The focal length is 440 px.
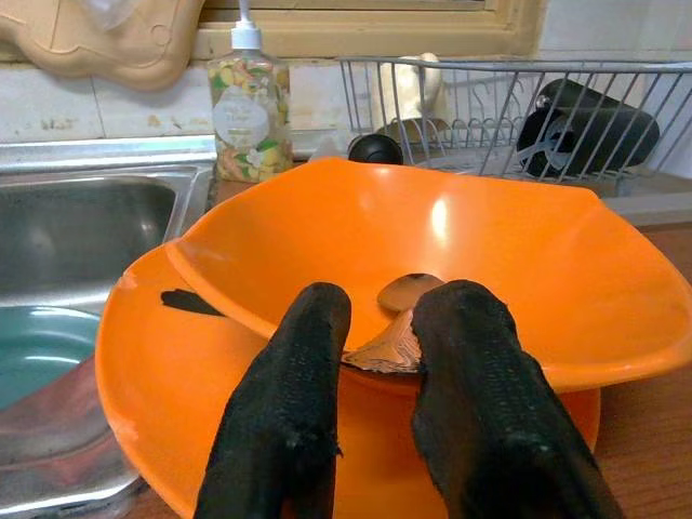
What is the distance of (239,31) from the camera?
426 mm

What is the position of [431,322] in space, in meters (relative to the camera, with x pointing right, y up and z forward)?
(0.018, -0.014, 0.088)

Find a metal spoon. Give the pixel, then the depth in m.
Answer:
(406, 290), 0.229 m

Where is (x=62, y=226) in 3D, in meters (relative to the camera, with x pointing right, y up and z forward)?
(-0.318, 0.033, 0.485)

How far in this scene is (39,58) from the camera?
1.602 ft

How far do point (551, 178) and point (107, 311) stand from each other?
374 millimetres

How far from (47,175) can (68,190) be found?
3.7 centimetres

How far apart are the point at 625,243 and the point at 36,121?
2.052 ft

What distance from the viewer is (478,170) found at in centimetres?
40.7

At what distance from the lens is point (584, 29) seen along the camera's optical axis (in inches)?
24.51

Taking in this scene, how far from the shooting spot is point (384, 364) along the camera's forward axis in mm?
105

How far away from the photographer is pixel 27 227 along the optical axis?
47.8cm

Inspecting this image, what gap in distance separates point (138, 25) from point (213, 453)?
1.833 ft

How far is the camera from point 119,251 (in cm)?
49.5

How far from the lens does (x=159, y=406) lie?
162mm

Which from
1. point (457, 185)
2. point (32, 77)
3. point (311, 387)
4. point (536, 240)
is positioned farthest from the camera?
point (32, 77)

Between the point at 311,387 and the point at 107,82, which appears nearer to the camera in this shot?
the point at 311,387

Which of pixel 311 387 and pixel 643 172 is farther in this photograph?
pixel 643 172
